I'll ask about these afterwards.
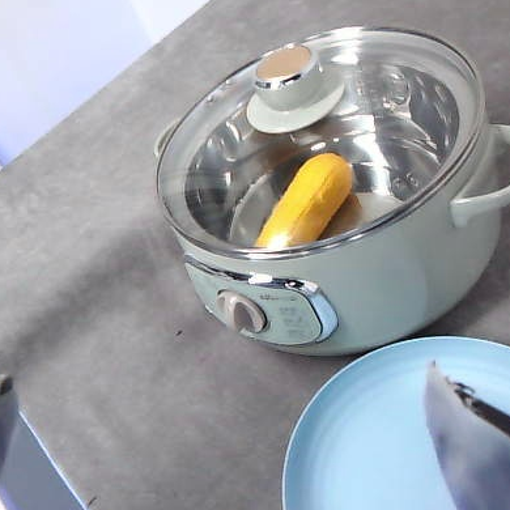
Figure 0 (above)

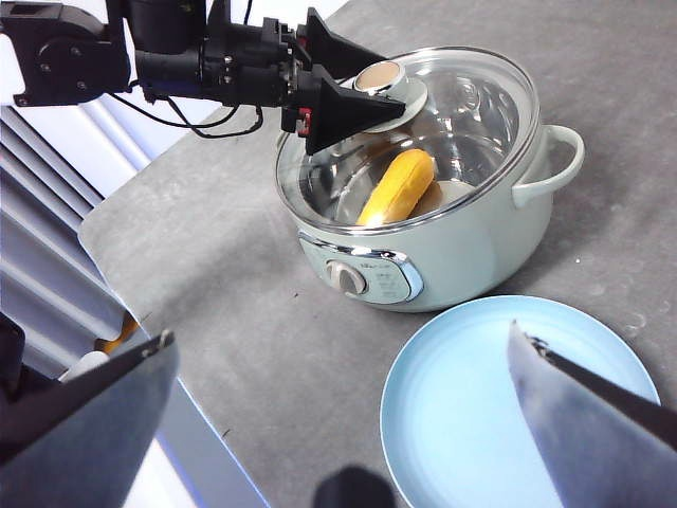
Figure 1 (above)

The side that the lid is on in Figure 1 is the right.
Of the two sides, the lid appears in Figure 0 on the right.
